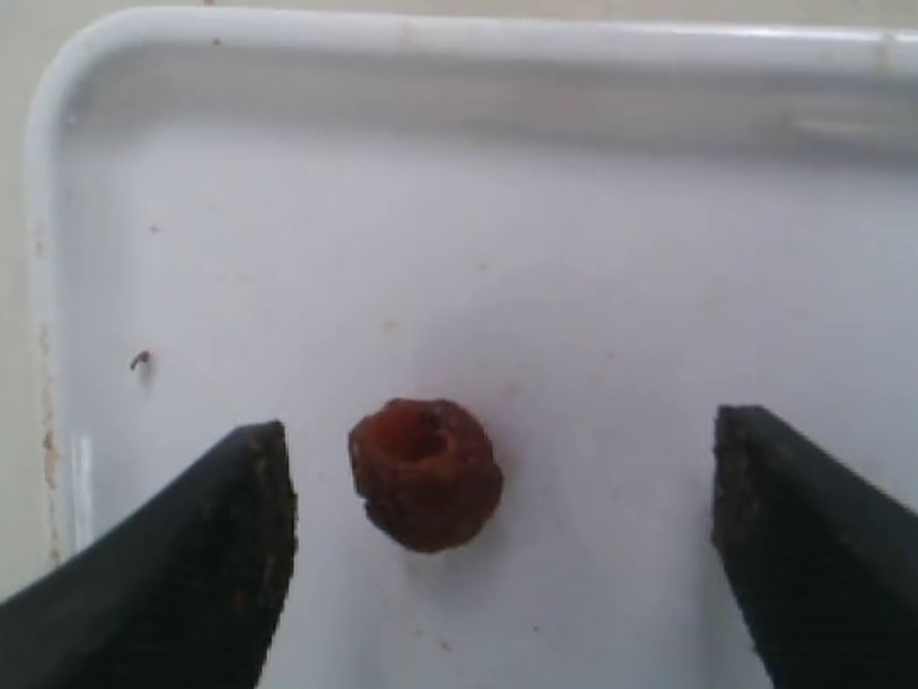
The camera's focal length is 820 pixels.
* **the white tray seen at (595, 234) left/right of gripper:** right
* **the white tray above/below tool axis (wrist cam) (mm; use signs: + is down):** -27
* **the white tray approach depth from the gripper tips (mm):** 28
